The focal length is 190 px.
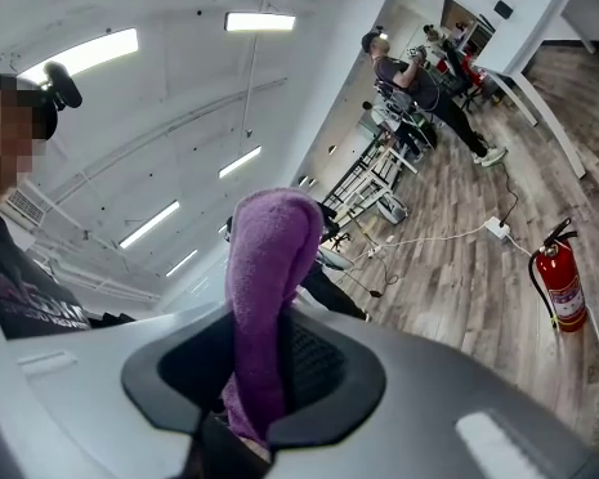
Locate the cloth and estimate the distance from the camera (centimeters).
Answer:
[267, 255], 9.6 centimeters

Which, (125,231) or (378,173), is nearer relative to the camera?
(125,231)

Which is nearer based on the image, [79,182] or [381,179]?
[79,182]

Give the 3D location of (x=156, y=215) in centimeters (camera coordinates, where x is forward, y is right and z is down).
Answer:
(259.3, -227.5, -32.3)

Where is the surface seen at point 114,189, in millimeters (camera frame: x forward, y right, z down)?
(2215, -2970, -711)

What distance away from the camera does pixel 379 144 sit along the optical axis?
347.6 cm

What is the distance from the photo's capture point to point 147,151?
2292 millimetres

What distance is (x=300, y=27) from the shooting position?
235.5 centimetres

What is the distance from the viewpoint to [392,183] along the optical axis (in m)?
4.269

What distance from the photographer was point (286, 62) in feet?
9.752

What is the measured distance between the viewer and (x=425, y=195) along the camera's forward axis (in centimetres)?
252.3

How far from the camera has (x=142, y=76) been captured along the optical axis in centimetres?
125.2

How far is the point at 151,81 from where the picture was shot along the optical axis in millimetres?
1395

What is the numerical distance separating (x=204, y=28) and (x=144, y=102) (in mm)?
1200

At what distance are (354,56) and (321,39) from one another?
2.385ft

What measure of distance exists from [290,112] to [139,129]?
352.2 cm

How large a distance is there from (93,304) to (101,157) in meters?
2.574

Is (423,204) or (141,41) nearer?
(141,41)
